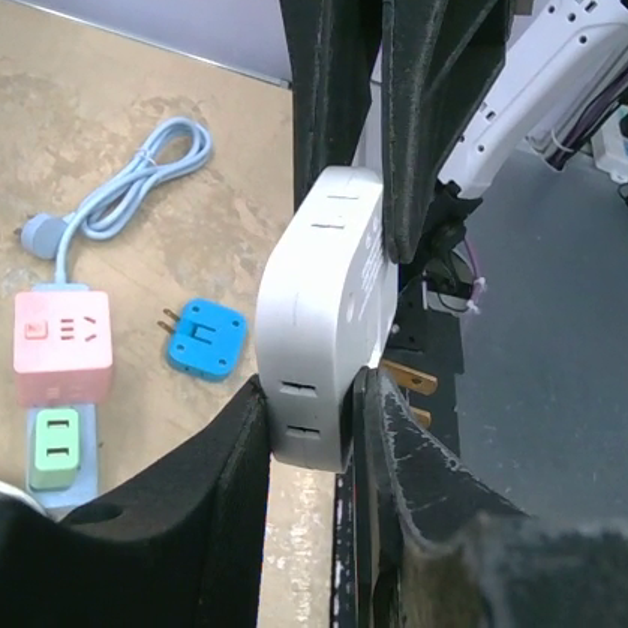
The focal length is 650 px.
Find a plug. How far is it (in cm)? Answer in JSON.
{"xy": [321, 290], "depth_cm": 11.8}
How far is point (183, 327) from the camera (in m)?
0.53
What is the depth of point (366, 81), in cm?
15.0
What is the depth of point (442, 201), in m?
0.53
